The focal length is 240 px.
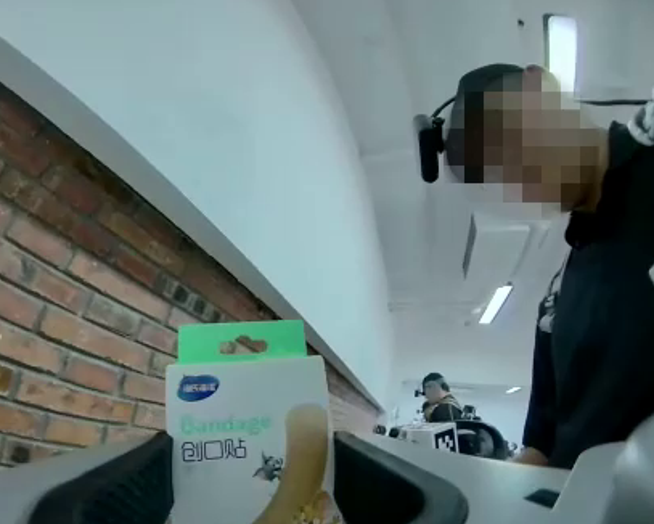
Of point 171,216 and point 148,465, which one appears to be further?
point 171,216

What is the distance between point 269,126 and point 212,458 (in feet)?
2.715

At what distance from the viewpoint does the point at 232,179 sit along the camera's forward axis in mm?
521

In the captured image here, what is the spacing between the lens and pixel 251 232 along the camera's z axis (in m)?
0.571

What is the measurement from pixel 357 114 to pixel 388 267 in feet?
6.980

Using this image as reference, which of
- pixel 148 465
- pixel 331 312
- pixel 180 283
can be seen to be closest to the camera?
pixel 148 465

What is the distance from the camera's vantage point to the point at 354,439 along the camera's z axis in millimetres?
75

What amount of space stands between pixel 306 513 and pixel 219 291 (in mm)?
646

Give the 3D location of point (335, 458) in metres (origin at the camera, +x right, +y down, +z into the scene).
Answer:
(0.008, 0.075, 0.077)

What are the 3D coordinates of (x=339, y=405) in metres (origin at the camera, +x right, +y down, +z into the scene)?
(0.155, 1.126, 1.756)

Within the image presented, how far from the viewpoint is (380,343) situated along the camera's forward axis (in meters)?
2.862

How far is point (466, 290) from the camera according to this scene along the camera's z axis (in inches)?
141.09

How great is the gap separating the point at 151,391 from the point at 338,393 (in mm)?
1595

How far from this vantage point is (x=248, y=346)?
9.7 cm

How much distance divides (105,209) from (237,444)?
510 millimetres

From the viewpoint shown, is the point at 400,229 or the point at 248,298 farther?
the point at 400,229

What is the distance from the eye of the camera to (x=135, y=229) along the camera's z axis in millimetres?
411

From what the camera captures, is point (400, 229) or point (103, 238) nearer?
point (103, 238)

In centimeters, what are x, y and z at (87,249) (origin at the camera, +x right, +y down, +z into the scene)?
(-41.9, -4.7, 30.7)

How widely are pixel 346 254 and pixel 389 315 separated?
288.5cm

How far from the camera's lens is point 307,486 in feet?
0.232

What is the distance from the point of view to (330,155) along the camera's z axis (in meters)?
1.332

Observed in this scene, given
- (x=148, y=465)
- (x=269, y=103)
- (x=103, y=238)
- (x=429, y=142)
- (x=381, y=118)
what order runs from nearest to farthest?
(x=148, y=465)
(x=429, y=142)
(x=103, y=238)
(x=269, y=103)
(x=381, y=118)
